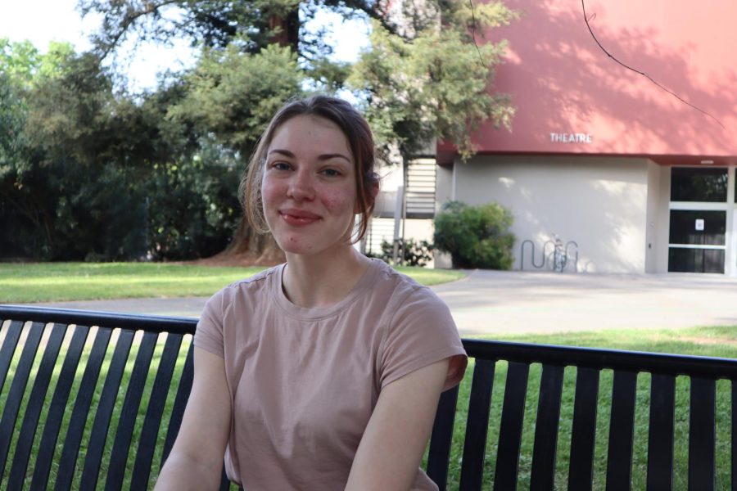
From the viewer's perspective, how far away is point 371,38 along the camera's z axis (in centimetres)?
2273

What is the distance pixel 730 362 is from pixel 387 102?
815 inches

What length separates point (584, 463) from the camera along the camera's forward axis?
2623 millimetres

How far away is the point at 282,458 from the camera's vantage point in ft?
7.30

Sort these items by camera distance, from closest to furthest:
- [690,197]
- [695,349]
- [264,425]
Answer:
[264,425] → [695,349] → [690,197]

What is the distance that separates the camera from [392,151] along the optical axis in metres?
24.3

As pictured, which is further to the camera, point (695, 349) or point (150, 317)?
point (695, 349)

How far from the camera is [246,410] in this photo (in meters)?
2.29

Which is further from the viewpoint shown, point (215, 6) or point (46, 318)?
point (215, 6)

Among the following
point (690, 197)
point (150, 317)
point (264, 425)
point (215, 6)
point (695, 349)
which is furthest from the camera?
point (690, 197)

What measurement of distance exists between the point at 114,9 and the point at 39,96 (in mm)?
3010

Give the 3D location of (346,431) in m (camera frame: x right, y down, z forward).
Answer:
(-0.05, 0.45, 2.18)

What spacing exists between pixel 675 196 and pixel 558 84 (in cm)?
595

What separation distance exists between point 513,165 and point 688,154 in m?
5.06

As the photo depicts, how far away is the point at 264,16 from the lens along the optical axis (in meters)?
23.5

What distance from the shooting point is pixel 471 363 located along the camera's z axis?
768cm

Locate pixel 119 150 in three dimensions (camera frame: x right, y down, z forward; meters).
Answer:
(-6.75, -2.58, 24.39)

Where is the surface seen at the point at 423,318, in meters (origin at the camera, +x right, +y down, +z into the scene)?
(0.13, 0.18, 2.19)

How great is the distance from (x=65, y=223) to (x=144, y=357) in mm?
27032

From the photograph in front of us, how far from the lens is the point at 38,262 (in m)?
28.0

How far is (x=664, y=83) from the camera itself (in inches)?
1006

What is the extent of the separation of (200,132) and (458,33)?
7192 millimetres

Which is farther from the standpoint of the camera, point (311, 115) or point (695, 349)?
point (695, 349)
